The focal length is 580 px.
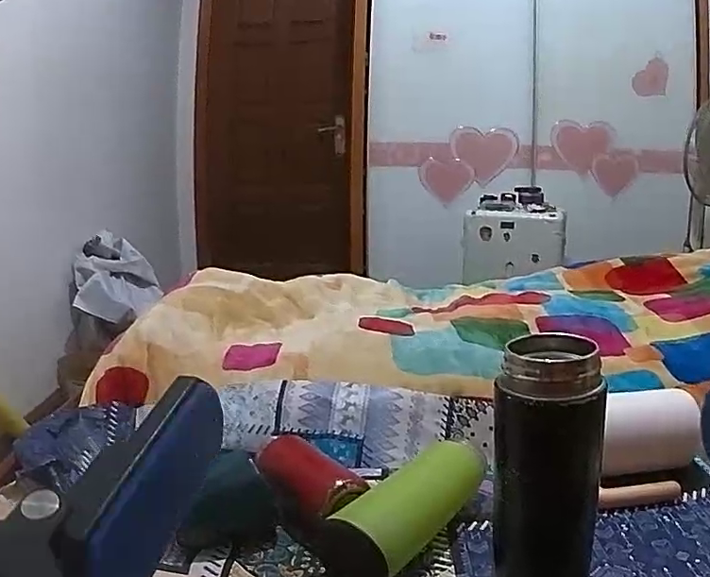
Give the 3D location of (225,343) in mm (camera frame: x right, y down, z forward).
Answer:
(-212, 91, 929)

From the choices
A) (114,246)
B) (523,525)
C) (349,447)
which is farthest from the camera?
(114,246)

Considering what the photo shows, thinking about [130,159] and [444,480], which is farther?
[130,159]

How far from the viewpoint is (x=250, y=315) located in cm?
103.2

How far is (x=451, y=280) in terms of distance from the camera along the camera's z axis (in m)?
2.39

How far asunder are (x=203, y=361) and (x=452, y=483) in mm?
531

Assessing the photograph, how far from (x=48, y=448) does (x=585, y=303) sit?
981mm

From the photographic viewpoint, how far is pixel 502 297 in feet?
3.69

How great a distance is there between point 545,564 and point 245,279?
91.5 centimetres

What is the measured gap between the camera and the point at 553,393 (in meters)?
0.28

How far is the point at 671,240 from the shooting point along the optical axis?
7.409ft

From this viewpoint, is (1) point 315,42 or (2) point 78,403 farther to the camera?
(1) point 315,42

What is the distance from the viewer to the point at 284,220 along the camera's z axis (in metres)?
2.98

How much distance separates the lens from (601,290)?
1216 mm

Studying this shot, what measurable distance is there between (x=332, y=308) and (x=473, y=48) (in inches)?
60.97

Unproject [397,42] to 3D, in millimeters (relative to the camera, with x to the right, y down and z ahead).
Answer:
(152, -987, 2189)

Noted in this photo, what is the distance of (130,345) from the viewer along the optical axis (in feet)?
3.00

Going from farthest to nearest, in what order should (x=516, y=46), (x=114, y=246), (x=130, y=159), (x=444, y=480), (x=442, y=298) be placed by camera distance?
(x=130, y=159) → (x=516, y=46) → (x=114, y=246) → (x=442, y=298) → (x=444, y=480)

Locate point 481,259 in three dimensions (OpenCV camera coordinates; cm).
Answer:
(44.0, -10.0, 198.8)

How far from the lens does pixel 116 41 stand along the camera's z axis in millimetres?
2079

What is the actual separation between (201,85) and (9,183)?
1.56 m

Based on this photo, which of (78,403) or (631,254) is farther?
(631,254)

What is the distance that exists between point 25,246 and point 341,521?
1.59 metres
